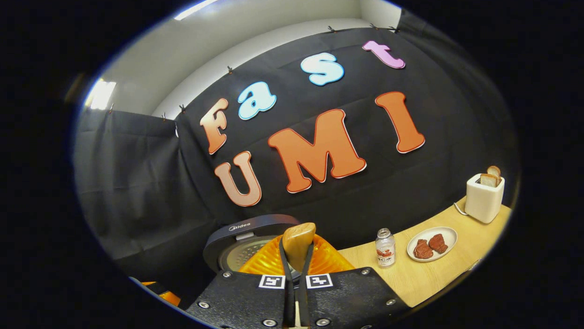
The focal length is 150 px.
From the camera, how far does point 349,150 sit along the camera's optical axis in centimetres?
58.7

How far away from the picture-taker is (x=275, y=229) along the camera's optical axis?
0.683 feet

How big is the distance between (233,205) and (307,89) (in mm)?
832

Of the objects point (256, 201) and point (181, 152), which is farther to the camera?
point (181, 152)

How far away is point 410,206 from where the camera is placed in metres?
0.513

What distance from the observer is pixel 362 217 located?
1.932 feet

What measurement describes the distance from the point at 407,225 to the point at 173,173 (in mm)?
1410

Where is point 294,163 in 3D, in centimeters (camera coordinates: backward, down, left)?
(-65.3, -0.6, -1.1)

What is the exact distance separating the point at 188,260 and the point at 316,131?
1.031 metres

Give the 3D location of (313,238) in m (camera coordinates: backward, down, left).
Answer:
(-0.120, 0.075, -0.019)

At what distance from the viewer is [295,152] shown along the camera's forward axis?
64.7 cm

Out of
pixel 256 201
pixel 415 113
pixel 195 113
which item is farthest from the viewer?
pixel 195 113

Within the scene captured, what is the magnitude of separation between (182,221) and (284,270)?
3.040 feet

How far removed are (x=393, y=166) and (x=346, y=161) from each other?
0.216m

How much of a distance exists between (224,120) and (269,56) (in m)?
0.530

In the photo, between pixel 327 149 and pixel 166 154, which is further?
pixel 166 154

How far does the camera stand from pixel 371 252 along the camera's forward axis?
0.478m

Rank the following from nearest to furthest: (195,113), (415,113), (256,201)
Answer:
1. (415,113)
2. (256,201)
3. (195,113)

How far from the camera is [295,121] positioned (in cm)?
64.7

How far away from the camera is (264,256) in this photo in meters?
0.093

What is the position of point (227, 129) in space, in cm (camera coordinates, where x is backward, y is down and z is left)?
(-77.5, -22.7, 36.4)

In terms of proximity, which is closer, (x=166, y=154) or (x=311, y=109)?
(x=311, y=109)

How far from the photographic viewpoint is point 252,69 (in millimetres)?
723
